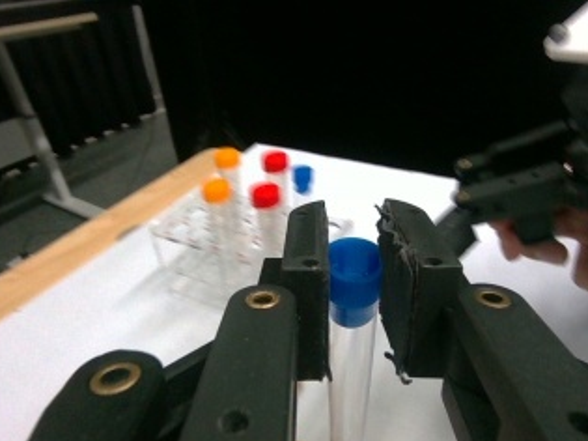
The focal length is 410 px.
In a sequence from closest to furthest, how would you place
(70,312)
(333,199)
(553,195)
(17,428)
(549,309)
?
(553,195)
(17,428)
(549,309)
(70,312)
(333,199)

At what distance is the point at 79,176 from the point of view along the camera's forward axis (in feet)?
6.749

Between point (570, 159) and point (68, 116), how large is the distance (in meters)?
2.506

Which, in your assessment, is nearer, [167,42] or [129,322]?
[129,322]

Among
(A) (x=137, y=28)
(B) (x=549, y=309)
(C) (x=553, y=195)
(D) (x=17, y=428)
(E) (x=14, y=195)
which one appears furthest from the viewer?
(A) (x=137, y=28)

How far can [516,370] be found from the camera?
0.171 feet

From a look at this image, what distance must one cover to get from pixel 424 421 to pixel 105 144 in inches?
98.09

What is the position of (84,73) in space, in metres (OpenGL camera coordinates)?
(-1.127, 0.793, -2.248)

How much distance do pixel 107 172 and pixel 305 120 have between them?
1.253m

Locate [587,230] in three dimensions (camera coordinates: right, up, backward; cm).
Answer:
(15.1, -0.5, -19.9)

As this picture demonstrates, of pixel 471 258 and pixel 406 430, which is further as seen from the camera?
pixel 471 258

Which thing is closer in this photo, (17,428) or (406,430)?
(406,430)

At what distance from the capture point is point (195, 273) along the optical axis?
40.1 centimetres

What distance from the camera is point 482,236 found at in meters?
0.422

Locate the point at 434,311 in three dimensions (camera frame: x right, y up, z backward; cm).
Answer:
(2.6, -1.7, -7.3)

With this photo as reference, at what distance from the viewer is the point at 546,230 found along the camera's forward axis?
0.189 m

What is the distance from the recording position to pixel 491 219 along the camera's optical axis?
0.193m

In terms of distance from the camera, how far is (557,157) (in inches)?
7.45

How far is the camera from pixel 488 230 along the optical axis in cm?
42.9

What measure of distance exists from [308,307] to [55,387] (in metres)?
0.315

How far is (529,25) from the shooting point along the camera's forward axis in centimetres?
79.4

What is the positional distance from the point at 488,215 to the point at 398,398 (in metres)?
0.156

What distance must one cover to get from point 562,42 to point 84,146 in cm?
258.2
